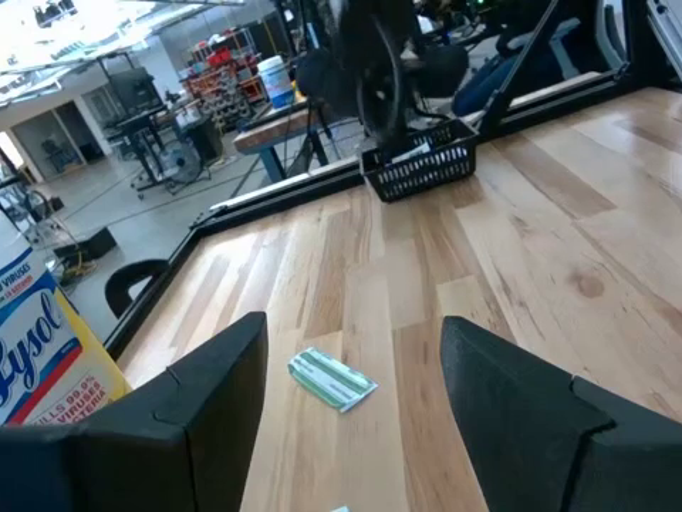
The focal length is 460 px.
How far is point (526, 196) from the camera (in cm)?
51.7
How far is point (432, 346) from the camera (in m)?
0.36
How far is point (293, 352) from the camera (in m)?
0.43
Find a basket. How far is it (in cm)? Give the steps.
Position in the image: (436, 168)
Opposite edges: (367, 179), (475, 143)
Size in pixels = √((475 - 367)² + (179 - 143)²) = 114 px
Physical size ≈ 15.0 cm
Distance from the camera = focal length · physical size / size in pixels = 460 · 15.0 / 114 = 60.5 cm
